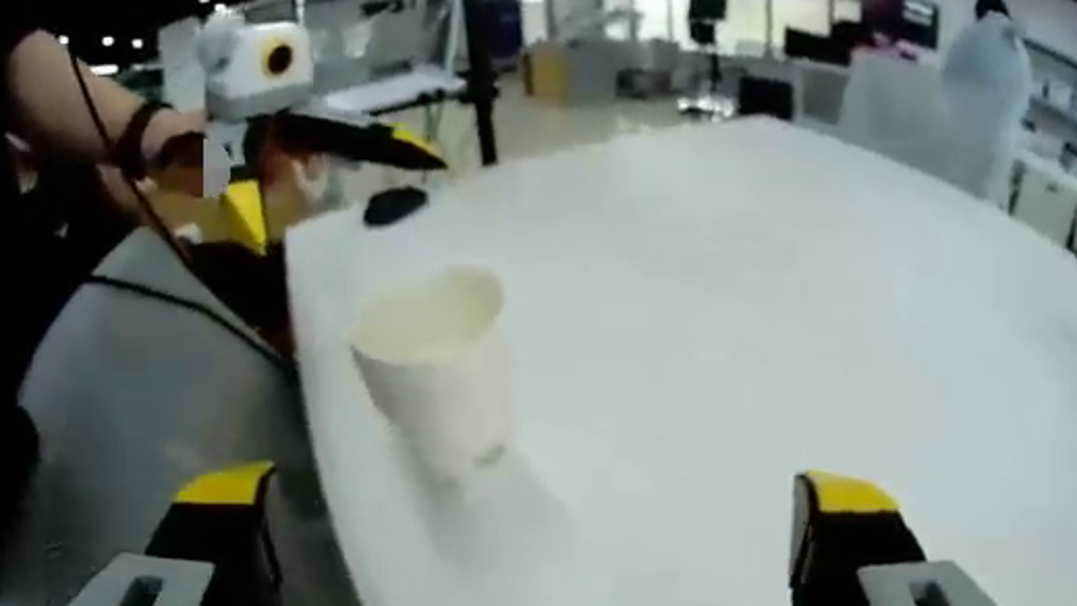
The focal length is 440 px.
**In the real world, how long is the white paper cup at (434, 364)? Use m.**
0.093 m

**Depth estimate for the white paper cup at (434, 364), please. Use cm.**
15.7 cm

